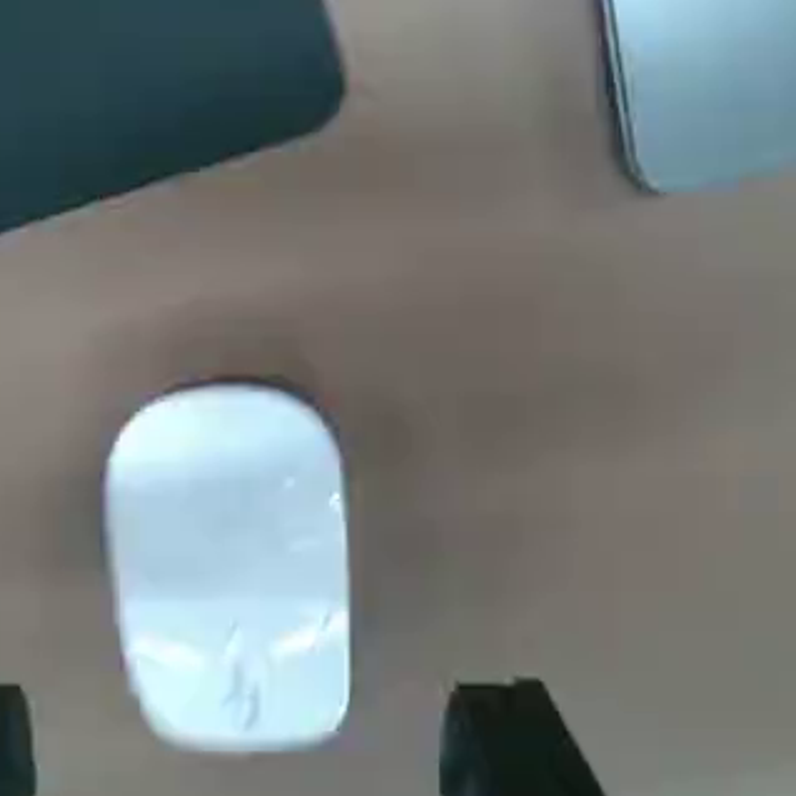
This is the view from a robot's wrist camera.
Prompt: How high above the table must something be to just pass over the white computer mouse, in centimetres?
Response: It reaches 2.3 cm.

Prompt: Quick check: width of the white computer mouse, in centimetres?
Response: 5.8 cm

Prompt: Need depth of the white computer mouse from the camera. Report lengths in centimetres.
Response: I'd estimate 23.1 cm.

